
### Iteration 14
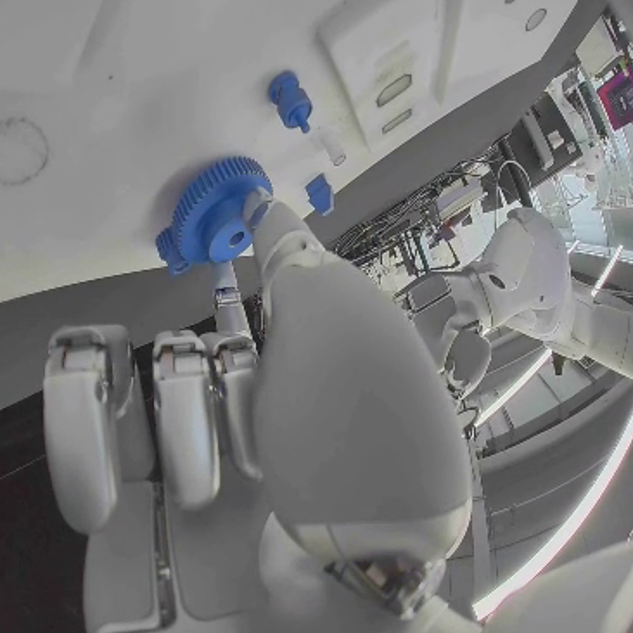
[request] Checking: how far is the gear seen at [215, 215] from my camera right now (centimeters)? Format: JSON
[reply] {"answer_cm": 11.2}
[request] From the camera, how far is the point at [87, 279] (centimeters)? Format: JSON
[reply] {"answer_cm": 9.8}
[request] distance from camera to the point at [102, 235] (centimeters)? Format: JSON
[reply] {"answer_cm": 8.3}

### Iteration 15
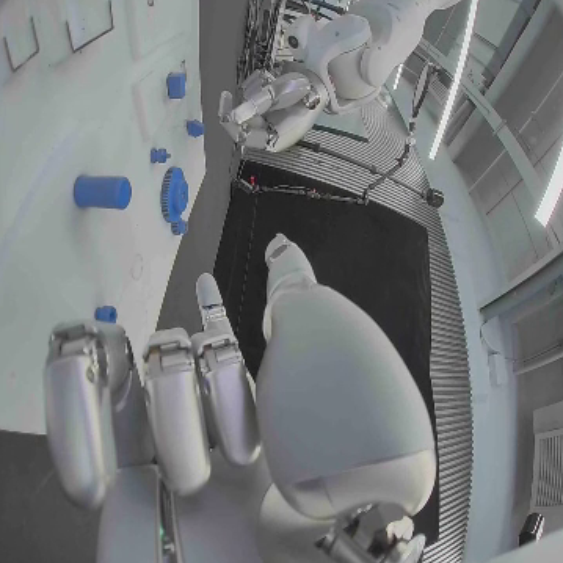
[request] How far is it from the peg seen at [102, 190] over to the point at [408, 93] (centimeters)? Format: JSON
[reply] {"answer_cm": 486.8}
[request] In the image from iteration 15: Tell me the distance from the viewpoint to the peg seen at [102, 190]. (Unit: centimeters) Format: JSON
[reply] {"answer_cm": 9.2}
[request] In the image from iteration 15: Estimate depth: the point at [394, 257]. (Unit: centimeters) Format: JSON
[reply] {"answer_cm": 117.6}
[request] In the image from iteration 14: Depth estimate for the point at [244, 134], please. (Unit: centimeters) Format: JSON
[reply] {"answer_cm": 9.3}
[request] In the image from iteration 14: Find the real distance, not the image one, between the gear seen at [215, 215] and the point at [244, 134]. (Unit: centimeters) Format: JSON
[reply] {"answer_cm": 3.8}
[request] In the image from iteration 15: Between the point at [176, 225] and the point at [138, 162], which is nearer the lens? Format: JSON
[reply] {"answer": "point at [138, 162]"}
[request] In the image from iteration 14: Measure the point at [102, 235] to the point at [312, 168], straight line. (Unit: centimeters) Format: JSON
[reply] {"answer_cm": 14.3}
